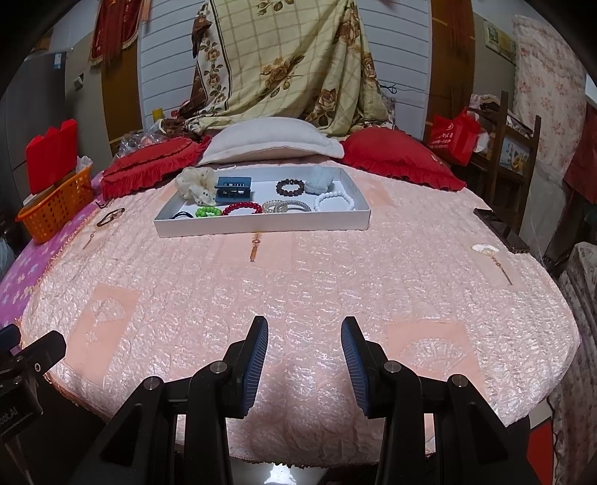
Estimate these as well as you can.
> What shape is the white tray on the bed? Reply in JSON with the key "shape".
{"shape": "rectangular"}
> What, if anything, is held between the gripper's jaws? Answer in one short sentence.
The gripper isn't holding anything.
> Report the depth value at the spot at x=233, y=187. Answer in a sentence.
The depth is 38.4 cm.
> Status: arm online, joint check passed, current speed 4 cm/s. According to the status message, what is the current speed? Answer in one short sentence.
The current speed is 4 cm/s.
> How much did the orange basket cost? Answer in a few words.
Can't tell from the photo.
